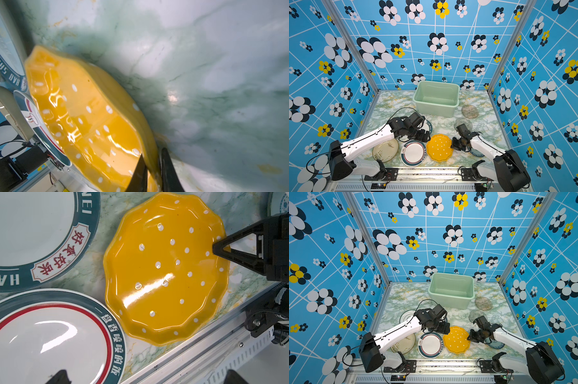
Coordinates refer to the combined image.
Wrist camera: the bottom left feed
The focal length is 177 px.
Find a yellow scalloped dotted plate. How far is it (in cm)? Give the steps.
Pixel: (166, 267)
Endpoints: (162, 192), (170, 342)
Apparent span = √((170 − 162)² + (342 − 192)²) = 150 px
Real span ≈ 20.1 cm
Depth = focal length × real span ÷ apparent span = 177 × 20.1 ÷ 150 = 23.7 cm
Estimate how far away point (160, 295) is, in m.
0.264
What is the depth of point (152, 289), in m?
0.257
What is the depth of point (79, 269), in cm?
21.6
